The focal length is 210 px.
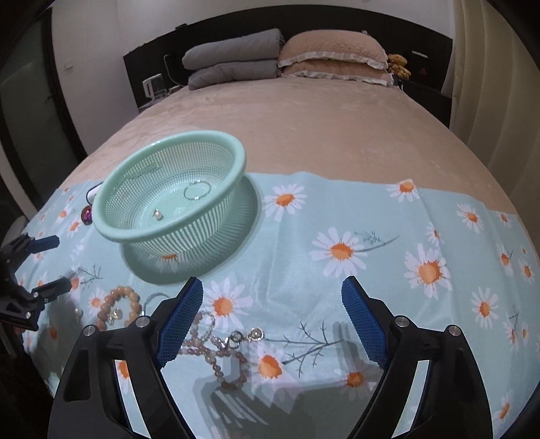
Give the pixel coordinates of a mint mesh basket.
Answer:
[236,159]

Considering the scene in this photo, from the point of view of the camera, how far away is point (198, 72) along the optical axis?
3.442 ft

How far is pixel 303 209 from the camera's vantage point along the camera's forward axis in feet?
0.804

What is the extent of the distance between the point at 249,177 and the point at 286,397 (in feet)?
0.923

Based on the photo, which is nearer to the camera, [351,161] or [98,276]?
[98,276]

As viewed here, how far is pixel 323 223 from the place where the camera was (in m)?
0.233

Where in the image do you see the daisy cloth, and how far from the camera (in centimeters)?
(371, 209), 24.2 centimeters

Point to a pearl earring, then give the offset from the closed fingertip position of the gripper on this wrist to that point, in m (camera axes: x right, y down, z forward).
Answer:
(157, 213), offset (-0.166, -0.052, 0.146)

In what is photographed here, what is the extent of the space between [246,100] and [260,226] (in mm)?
611

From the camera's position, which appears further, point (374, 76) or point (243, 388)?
point (374, 76)

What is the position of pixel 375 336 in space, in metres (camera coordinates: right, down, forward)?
(0.044, 0.046, 0.069)

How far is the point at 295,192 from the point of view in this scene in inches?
10.34

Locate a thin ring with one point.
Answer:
[197,190]

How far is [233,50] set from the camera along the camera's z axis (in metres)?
0.909

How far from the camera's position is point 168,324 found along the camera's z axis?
7.1 centimetres

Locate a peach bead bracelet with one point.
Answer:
(118, 292)

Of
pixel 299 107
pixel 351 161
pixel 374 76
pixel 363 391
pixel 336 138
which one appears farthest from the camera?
pixel 374 76

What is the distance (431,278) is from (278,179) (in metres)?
0.237

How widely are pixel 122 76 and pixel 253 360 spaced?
2.590m

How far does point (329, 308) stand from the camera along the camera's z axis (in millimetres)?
176

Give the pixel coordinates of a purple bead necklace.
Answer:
(219, 355)

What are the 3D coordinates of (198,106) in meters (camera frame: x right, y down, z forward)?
(-0.272, -0.454, 0.679)

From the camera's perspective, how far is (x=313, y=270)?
198 millimetres
